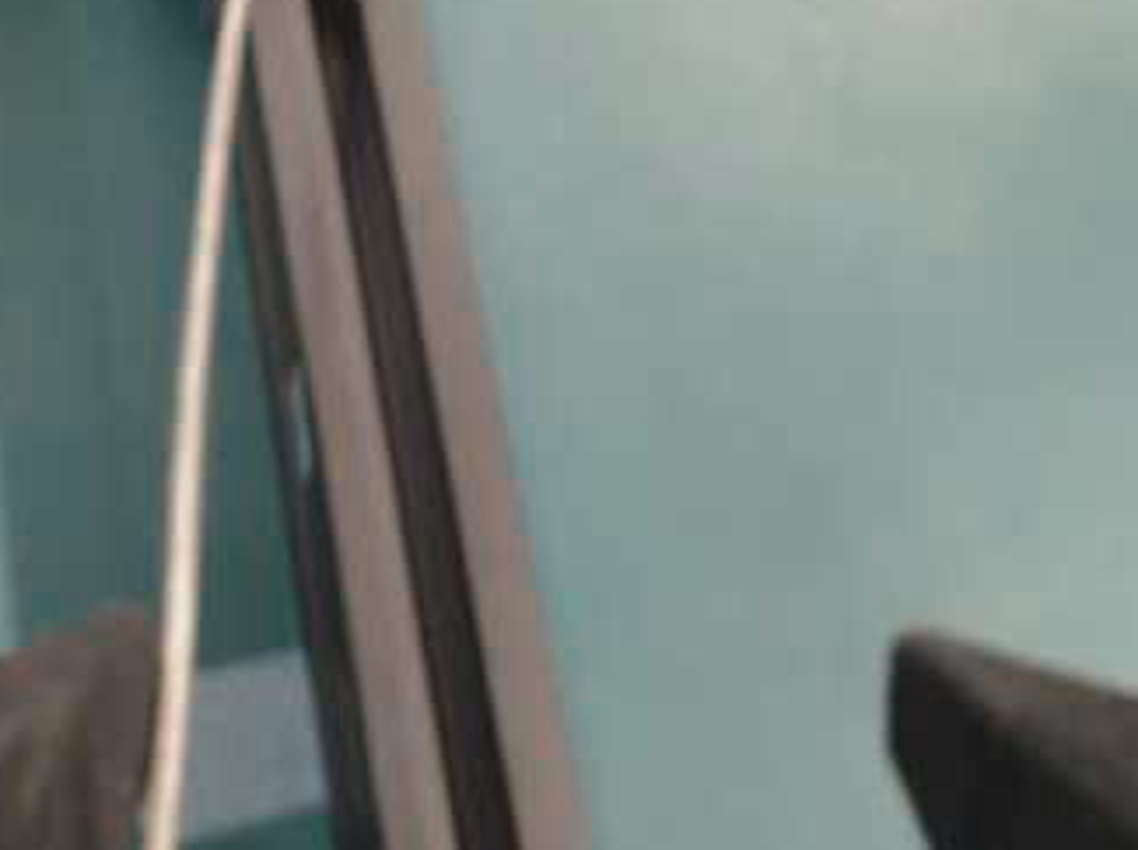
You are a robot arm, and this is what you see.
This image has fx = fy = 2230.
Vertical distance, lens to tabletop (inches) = 9
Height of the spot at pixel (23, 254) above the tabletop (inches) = 0
